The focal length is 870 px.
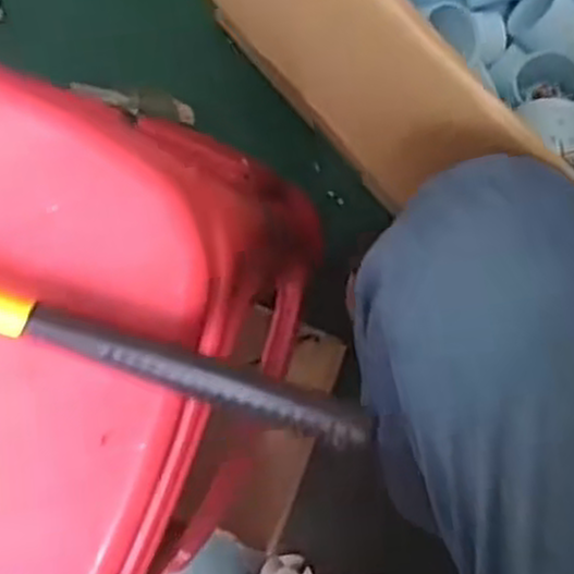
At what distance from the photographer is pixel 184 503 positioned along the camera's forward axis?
0.641m

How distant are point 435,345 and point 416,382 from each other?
21 millimetres

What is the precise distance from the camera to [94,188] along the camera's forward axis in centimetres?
33.8

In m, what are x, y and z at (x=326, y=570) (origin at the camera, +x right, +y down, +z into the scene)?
(0.034, 0.251, 0.786)

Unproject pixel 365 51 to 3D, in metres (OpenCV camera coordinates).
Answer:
(0.037, -0.112, 0.411)

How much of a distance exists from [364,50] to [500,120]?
79 mm

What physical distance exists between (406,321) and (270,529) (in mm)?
397

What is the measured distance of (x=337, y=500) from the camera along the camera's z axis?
79.3cm

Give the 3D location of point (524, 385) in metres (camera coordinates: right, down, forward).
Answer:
(0.087, 0.036, 0.323)

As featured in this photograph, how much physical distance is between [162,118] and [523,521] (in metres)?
0.443

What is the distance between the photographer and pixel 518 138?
1.219 ft

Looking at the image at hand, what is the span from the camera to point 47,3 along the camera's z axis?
77.2 cm

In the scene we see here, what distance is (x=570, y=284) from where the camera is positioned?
12.77 inches

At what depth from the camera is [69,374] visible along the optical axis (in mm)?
336

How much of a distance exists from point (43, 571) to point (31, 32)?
559 millimetres

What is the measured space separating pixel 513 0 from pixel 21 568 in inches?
22.86

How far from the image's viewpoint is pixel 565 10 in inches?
26.40

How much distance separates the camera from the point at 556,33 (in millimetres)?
673
